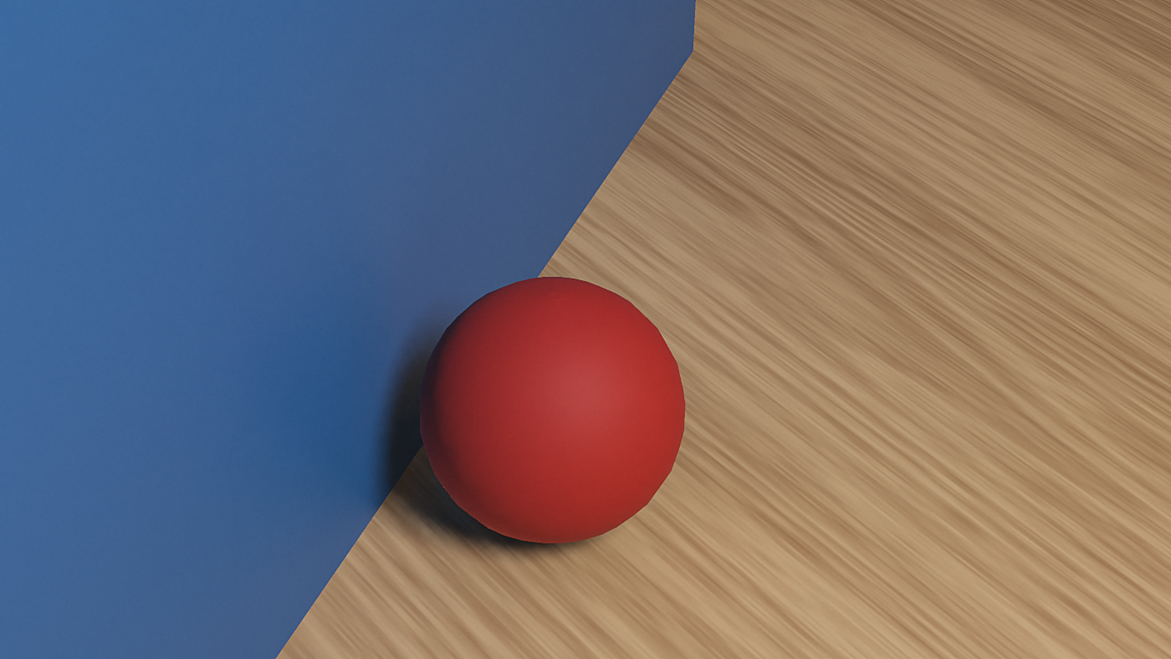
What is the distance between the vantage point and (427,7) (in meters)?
0.461

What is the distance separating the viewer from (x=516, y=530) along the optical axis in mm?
462

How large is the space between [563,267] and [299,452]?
0.456 ft

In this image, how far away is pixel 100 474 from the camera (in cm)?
36.4

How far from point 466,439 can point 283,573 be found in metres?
0.040

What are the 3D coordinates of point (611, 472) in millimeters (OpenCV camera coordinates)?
(5, 25, 453)

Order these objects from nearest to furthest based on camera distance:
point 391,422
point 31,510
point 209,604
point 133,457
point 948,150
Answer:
1. point 31,510
2. point 133,457
3. point 209,604
4. point 391,422
5. point 948,150

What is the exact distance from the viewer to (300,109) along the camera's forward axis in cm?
41.1

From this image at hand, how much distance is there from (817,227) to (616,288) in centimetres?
5.5

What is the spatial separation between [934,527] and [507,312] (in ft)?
0.310

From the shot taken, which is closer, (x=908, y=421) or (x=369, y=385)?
(x=369, y=385)

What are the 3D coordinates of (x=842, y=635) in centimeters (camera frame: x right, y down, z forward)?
(4.6, 5.5, 45.7)

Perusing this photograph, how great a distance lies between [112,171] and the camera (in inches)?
13.77

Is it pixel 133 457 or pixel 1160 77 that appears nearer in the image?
pixel 133 457

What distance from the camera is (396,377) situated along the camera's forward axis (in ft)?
1.583

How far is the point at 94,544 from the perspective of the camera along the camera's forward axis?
1.202ft

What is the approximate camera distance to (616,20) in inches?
23.06
